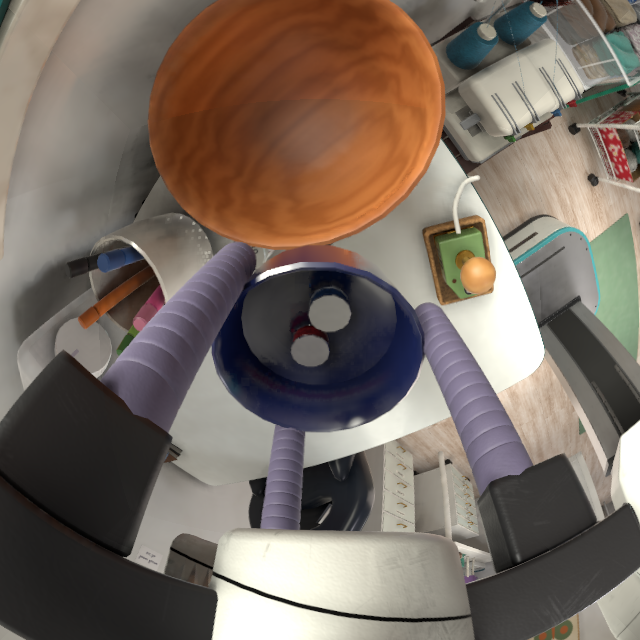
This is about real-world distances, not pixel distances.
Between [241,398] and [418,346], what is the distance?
0.278 ft

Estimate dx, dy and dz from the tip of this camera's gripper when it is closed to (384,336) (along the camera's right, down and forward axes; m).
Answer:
(0.034, 0.004, 0.007)

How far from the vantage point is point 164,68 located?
114 millimetres

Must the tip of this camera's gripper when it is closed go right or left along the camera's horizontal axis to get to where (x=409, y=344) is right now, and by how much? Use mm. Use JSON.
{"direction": "right", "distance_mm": 41}

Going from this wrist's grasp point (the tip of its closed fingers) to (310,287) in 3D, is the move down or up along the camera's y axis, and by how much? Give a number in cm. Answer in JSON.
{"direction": "up", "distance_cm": 2.1}

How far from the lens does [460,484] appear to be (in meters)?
1.70

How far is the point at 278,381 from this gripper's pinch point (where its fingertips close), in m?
0.04

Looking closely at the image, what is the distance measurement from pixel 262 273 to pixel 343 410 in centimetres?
8.8

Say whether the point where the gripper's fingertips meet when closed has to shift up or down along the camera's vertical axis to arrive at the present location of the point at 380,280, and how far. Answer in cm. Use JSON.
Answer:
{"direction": "up", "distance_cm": 1.8}

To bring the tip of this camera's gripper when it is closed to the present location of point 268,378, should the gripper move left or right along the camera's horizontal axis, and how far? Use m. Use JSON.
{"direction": "left", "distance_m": 0.029}

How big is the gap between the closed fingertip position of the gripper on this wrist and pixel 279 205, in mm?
121

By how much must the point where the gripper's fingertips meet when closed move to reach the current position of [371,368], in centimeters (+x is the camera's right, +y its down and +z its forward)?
(2.9, 2.3, 1.5)

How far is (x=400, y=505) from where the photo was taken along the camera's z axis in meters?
1.38

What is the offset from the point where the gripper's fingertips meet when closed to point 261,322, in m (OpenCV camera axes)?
(-0.031, -0.003, 0.007)

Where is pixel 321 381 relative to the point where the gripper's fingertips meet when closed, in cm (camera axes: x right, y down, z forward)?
(0.1, 3.2, 2.2)

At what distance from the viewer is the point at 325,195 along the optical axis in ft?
0.68

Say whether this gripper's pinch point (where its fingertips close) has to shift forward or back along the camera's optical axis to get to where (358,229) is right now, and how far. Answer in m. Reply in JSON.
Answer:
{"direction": "forward", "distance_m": 0.022}

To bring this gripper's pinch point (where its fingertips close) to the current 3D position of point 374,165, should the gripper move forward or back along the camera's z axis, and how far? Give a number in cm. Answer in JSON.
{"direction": "forward", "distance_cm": 4.7}

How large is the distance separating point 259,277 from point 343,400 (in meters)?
0.09

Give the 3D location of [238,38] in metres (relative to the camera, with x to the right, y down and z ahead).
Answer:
(-0.061, -0.210, 0.127)
